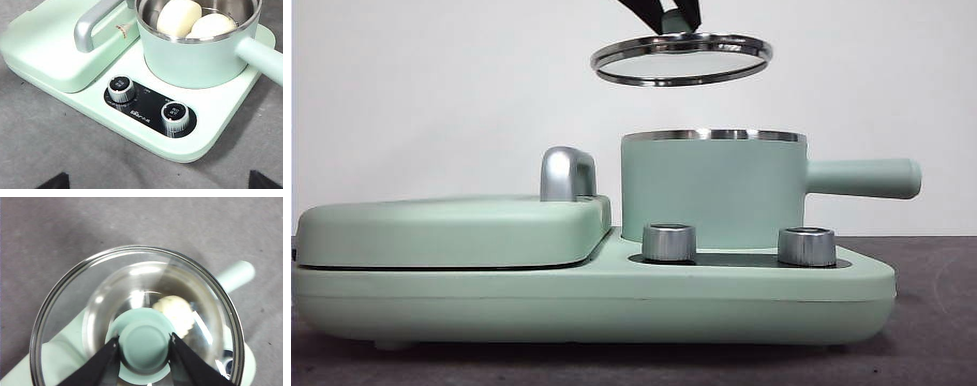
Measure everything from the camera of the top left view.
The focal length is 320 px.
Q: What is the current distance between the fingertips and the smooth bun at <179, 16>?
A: 32.4 centimeters.
